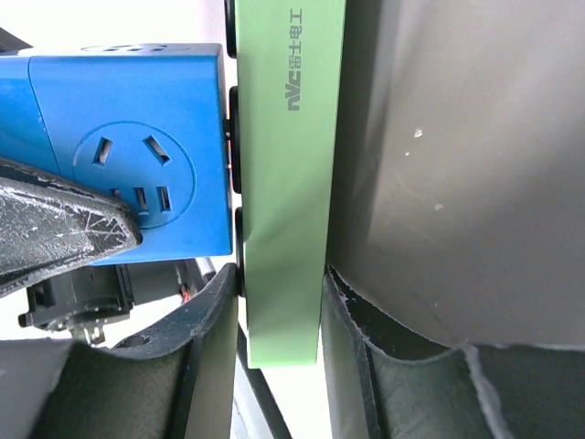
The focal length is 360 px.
Since the blue cube socket won't move, the green socket strip must go to the left in the image to meet it.
In image terms, the vertical direction the green socket strip must move to reach the blue cube socket is down.
